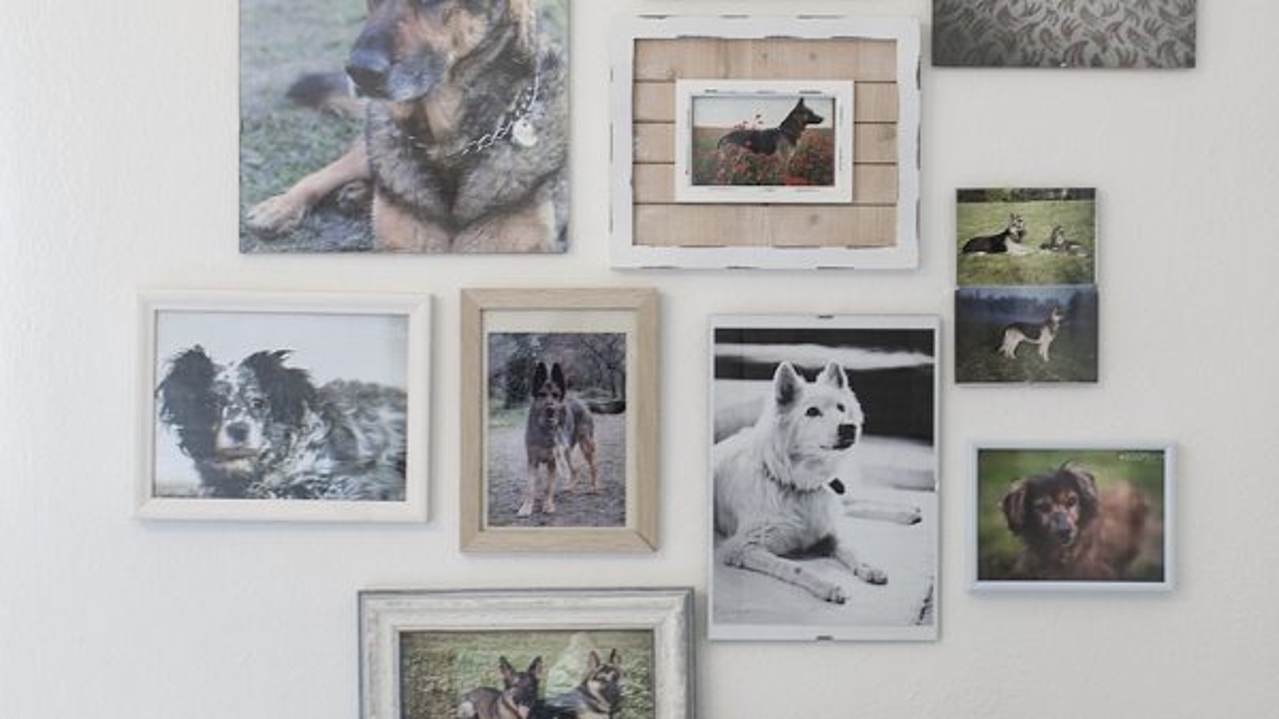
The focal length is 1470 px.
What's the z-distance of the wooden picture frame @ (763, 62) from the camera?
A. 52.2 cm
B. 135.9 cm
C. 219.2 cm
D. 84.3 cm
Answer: B.
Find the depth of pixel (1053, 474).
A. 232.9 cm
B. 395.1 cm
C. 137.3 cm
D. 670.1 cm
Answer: C.
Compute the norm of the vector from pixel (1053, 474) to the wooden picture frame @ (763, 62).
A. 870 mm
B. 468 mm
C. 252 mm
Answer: B.
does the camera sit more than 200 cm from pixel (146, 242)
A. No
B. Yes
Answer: A.
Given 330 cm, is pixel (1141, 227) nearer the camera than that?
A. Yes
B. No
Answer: A.
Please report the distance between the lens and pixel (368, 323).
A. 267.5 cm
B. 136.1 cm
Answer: B.
